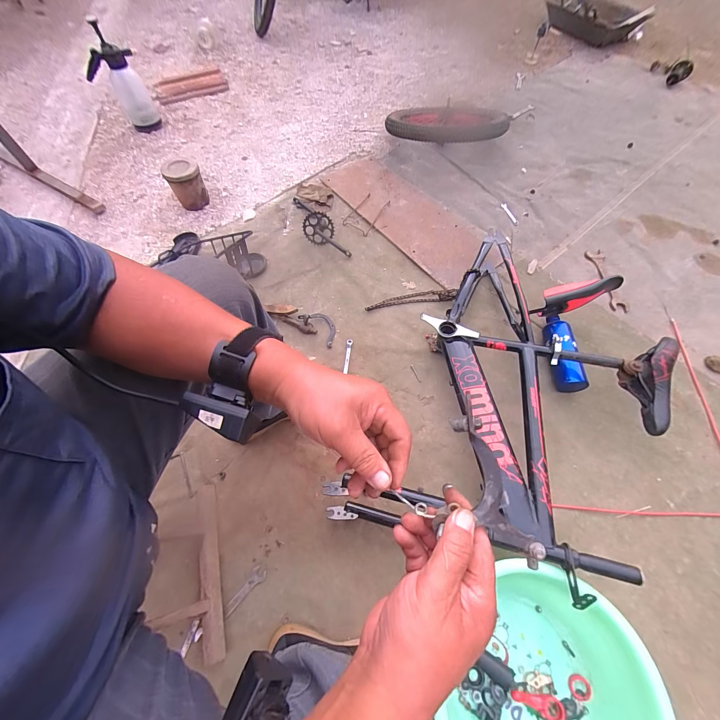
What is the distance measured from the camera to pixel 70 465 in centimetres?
23.9

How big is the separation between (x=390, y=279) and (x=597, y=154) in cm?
100.8

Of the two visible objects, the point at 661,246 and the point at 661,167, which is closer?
the point at 661,246

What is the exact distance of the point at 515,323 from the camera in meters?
0.86

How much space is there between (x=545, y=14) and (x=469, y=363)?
6.005ft

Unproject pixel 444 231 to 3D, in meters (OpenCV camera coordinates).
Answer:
(0.287, -0.437, 1.054)

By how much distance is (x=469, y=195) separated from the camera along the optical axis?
1.15 meters

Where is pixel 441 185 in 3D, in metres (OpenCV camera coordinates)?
(0.310, -0.667, 1.186)

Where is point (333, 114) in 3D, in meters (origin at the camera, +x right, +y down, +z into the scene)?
(-0.124, -1.134, 1.435)

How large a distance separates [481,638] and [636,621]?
699 millimetres

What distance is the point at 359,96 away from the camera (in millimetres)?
1477

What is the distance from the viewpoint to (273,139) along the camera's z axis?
1.45 metres

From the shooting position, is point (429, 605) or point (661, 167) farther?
point (661, 167)

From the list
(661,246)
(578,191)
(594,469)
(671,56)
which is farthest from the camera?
(671,56)

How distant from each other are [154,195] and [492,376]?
1437 mm

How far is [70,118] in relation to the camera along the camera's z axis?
148.3cm

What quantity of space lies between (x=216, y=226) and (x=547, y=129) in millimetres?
1363

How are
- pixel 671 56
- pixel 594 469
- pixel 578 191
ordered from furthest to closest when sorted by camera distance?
pixel 671 56, pixel 578 191, pixel 594 469

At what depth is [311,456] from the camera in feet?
2.52

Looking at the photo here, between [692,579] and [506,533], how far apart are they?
0.77m

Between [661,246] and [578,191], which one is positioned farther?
[578,191]

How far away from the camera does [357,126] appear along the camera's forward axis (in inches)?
54.19

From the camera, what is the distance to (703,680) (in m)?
0.57
